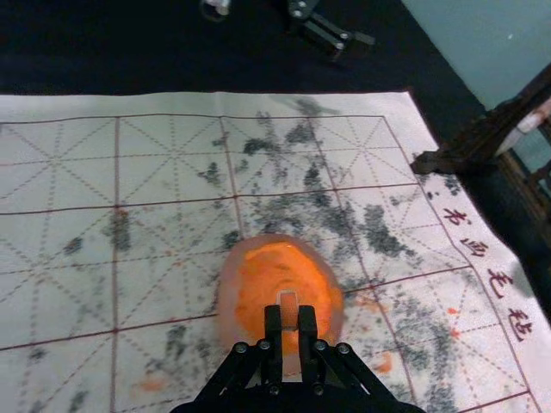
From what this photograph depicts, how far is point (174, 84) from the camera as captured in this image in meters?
0.363

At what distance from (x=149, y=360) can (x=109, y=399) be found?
30 millimetres

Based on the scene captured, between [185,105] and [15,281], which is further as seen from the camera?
[185,105]

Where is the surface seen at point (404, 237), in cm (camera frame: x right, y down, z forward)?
(12.2, 2.9, 31.4)

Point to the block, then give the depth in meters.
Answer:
(288, 308), 0.156 meters

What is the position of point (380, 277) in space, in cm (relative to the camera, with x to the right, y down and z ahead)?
(9.0, 6.0, 28.6)

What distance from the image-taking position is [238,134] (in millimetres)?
344

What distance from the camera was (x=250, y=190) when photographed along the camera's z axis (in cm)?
30.9

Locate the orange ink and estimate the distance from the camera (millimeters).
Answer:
(274, 266), 261 millimeters

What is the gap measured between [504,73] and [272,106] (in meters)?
0.299

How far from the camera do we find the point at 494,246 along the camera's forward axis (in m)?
0.322

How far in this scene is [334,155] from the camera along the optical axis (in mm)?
355

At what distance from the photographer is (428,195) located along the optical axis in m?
0.348

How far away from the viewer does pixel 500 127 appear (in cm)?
30.9

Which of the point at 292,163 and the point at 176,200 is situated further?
the point at 292,163

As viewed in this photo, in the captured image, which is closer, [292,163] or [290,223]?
[290,223]

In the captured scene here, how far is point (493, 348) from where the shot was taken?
0.267 metres

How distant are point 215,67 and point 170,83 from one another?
0.060m

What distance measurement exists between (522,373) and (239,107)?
346 millimetres
